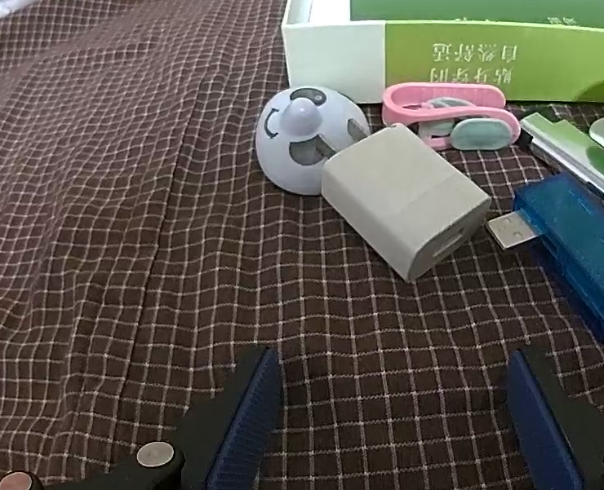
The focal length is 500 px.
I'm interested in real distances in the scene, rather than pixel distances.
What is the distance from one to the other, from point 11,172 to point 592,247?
233 millimetres

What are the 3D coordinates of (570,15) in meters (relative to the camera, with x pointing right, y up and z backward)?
(0.149, 0.133, -0.235)

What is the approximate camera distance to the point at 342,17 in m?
0.250

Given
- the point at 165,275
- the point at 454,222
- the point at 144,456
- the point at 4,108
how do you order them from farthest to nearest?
the point at 4,108 > the point at 165,275 > the point at 454,222 > the point at 144,456

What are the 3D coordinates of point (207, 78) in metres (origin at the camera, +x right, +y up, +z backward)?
(-0.045, 0.075, -0.219)

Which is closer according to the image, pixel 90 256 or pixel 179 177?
pixel 90 256

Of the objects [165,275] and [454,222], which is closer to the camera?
[454,222]

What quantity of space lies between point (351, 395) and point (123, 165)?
13.3 centimetres

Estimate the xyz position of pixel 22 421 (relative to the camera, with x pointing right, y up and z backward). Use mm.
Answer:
(-84, -51, -124)

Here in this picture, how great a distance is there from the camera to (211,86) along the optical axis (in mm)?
216

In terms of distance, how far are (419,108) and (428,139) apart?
1.5 centimetres

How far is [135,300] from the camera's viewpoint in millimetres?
145

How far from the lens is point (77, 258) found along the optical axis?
0.514 ft

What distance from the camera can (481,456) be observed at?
0.336ft

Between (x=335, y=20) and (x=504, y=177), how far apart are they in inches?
5.56

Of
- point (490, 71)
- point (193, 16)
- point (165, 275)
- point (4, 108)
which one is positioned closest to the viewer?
point (165, 275)

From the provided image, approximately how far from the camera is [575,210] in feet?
0.425

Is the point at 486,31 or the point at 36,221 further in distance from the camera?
the point at 36,221

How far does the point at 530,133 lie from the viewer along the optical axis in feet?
0.533

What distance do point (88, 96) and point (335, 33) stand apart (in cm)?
14.4

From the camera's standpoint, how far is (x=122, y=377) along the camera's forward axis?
127 mm

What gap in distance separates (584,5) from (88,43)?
1.025 feet

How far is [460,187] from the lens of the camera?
0.441 feet
